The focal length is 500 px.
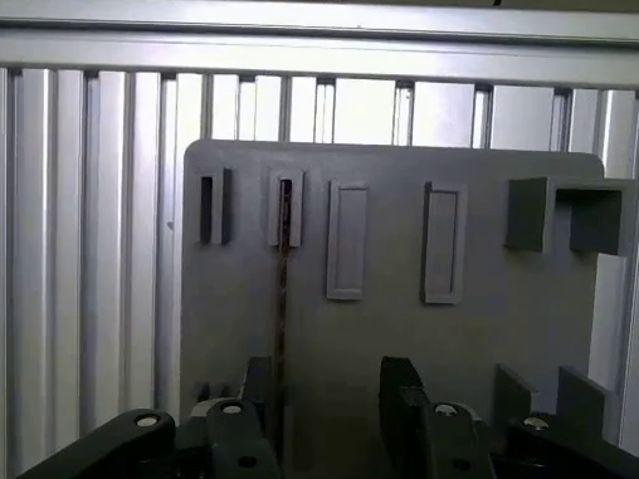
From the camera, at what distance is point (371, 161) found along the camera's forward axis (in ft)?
0.799

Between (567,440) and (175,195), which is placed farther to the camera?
(175,195)

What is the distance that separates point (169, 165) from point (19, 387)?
144 mm

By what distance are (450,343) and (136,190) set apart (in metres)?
0.177

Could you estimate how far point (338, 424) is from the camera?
25.4 cm

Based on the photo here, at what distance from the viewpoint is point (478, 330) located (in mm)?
252

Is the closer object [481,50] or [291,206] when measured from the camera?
[291,206]

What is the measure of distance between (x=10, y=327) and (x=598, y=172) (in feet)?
1.018

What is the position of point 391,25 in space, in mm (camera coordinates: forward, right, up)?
(248, 35, 106)

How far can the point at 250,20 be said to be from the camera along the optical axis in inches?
9.62

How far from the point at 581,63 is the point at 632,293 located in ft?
0.390

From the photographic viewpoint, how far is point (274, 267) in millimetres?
245

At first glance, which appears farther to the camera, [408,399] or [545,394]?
[545,394]

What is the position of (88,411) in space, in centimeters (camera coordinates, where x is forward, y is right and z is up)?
(25.5, -12.3, -9.2)

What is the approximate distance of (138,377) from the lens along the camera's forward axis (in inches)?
10.05

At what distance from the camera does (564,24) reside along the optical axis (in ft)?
0.824

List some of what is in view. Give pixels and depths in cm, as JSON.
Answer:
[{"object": "grey tray", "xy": [488, 347], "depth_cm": 25.3}]

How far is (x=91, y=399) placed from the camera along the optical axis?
255 mm
